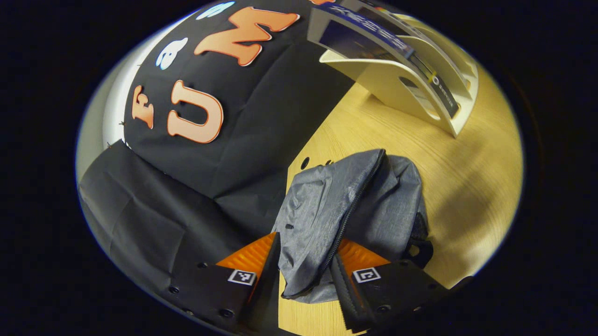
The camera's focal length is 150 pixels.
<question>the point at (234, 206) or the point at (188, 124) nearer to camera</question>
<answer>point at (188, 124)</answer>
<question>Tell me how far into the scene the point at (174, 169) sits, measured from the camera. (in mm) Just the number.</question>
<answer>694</answer>
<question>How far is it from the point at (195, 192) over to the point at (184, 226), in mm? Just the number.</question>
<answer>280</answer>
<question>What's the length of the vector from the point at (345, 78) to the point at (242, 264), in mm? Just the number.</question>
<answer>676</answer>
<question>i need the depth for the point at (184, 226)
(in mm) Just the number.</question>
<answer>605</answer>
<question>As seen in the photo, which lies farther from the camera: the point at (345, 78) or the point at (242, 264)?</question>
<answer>point at (345, 78)</answer>
